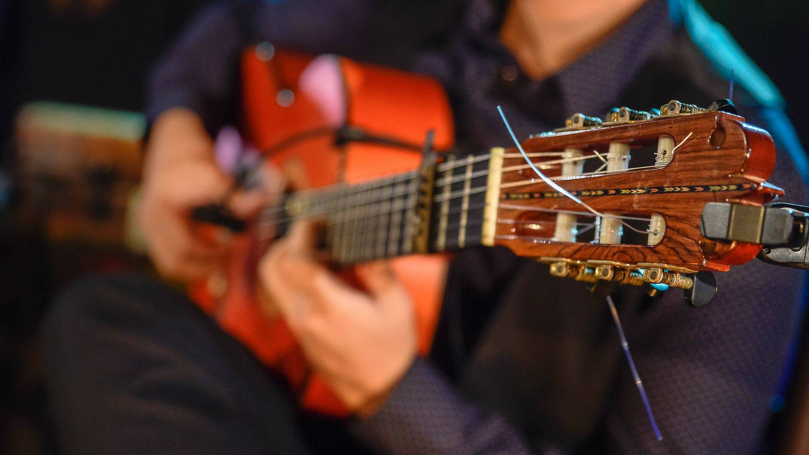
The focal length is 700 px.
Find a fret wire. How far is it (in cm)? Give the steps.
Pixel: (445, 209)
Opposite edges: (440, 250), (451, 155)
Size in the image = sqrt((451 - 440)^2 + (250 - 155)^2) = 96 px
Physical size: about 5.7 cm
Depth = focal length * physical size / size in the image = 700 * 5.7 / 96 = 41.6 cm
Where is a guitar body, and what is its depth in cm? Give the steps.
Pixel: (328, 167)
Opposite edges: (302, 404), (350, 61)
Size in the image = sqrt((350 - 302)^2 + (404 - 61)^2) = 346 px
Physical size: about 28.5 cm
Depth = focal length * physical size / size in the image = 700 * 28.5 / 346 = 57.7 cm
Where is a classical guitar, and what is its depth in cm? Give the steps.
Pixel: (476, 197)
Opposite edges: (250, 226), (780, 189)
Size in the image = sqrt((780 - 250)^2 + (226 - 189)^2) = 531 px
Physical size: about 31.0 cm
Depth = focal length * physical size / size in the image = 700 * 31.0 / 531 = 40.9 cm
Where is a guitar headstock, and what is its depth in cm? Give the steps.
Pixel: (631, 194)
Opposite edges: (485, 215), (772, 169)
Size in the image = sqrt((772 - 485)^2 + (215 - 169)^2) = 291 px
Physical size: about 13.0 cm
Depth = focal length * physical size / size in the image = 700 * 13.0 / 291 = 31.3 cm
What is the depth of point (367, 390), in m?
0.472
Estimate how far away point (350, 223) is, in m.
0.515
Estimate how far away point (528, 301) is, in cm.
48.0
